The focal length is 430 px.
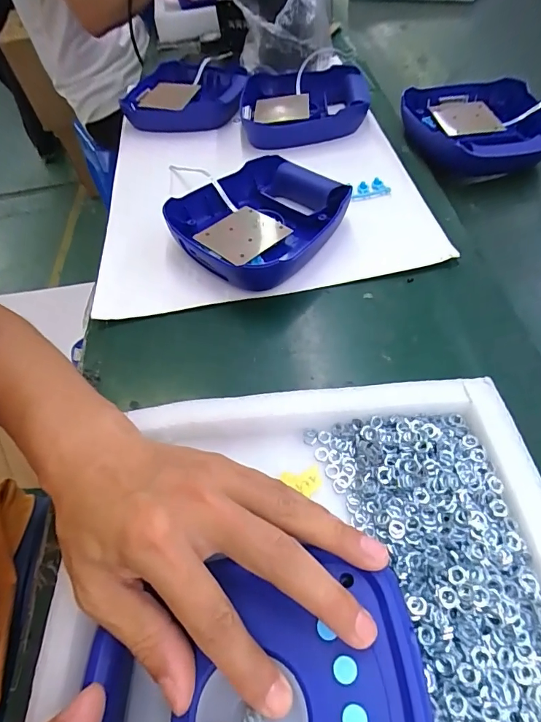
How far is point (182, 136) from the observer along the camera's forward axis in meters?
0.657

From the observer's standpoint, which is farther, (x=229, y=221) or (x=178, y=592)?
(x=229, y=221)

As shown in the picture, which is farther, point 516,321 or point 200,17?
point 200,17

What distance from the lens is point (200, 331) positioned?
42.1cm

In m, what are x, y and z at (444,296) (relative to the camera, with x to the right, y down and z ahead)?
(0.169, -0.063, 0.413)

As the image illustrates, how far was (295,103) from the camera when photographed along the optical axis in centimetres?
66.4

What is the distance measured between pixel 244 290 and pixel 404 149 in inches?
12.50

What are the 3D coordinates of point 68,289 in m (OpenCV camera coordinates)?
(-0.496, -0.177, 1.045)

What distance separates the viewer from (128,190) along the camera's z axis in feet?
2.134

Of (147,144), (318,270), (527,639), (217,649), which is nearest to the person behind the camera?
(217,649)

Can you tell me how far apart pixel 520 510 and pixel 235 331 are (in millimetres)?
273

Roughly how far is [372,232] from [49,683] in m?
0.496

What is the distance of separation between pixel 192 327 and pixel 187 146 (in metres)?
0.371

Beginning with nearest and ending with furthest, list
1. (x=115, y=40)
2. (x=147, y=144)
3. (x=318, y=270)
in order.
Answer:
(x=318, y=270)
(x=147, y=144)
(x=115, y=40)

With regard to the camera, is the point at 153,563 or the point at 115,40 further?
the point at 115,40

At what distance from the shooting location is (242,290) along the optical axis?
1.415 feet

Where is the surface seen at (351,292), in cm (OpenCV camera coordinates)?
(8.1, -6.8, 42.4)

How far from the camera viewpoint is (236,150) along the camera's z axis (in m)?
0.627

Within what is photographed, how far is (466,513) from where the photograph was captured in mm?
255

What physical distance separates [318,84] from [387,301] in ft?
1.514

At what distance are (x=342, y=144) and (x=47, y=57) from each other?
78.8cm

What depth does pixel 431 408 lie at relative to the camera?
299 millimetres

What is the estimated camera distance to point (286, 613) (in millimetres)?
218
